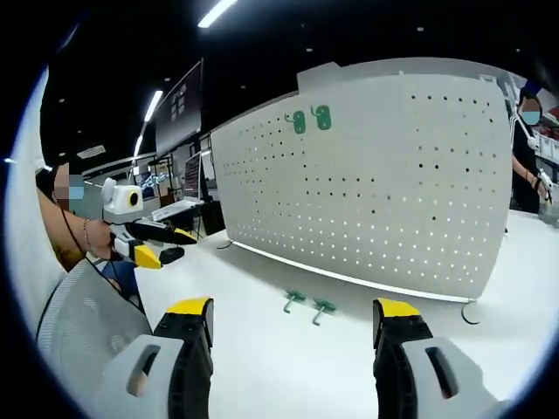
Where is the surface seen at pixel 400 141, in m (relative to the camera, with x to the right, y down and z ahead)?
(0.161, -0.107, 0.221)

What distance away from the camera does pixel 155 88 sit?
70.68 inches

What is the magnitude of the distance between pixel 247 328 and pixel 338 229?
9.44 inches

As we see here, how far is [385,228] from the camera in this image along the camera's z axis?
27.6 cm

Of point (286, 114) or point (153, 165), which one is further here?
point (153, 165)

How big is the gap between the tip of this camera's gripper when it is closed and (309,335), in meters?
0.168

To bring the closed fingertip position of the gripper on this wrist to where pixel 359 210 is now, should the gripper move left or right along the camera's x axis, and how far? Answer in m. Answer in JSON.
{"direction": "right", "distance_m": 0.106}

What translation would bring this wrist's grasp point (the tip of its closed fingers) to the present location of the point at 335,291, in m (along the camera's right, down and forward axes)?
(0.077, 0.094, 0.200)

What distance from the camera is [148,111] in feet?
7.713

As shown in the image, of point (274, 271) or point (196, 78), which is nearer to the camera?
point (274, 271)

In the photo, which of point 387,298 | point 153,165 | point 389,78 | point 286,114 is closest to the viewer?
point 389,78

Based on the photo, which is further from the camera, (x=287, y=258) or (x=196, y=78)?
(x=196, y=78)

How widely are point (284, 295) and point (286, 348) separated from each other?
127 mm

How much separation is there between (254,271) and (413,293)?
1.174 ft

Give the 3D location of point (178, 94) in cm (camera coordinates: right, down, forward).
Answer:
(-54.7, -59.0, 63.9)

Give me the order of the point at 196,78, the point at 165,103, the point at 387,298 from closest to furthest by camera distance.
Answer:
the point at 387,298 < the point at 196,78 < the point at 165,103

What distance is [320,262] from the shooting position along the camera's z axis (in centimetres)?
38.6

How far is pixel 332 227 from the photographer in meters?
0.342

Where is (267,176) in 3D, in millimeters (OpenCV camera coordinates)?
(-51, -86, 408)

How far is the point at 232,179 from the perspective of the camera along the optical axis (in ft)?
1.628

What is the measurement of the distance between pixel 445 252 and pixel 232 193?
52.8 cm

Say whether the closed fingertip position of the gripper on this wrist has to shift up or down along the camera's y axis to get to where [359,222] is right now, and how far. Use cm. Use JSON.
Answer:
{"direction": "up", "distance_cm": 4.3}

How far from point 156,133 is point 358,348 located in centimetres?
133.1

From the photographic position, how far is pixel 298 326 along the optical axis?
25.8cm

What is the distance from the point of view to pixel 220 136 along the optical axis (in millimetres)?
480

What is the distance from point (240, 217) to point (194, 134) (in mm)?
432

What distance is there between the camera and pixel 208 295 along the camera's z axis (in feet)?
1.121
